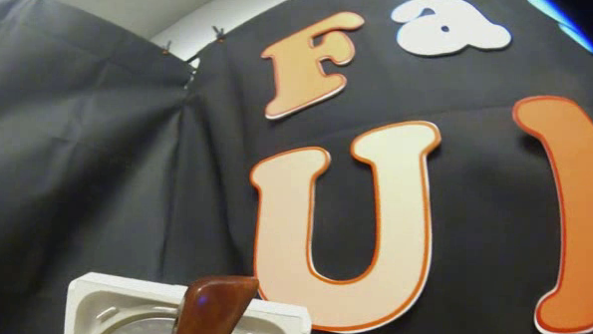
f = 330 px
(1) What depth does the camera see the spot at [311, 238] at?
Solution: approximately 437 millimetres
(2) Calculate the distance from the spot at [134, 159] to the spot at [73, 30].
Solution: approximately 487 millimetres
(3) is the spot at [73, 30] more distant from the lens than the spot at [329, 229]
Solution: yes
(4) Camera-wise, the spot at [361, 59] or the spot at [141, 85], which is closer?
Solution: the spot at [361, 59]
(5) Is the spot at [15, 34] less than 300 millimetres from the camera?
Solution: no
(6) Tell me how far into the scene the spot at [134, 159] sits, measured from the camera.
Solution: approximately 714 millimetres
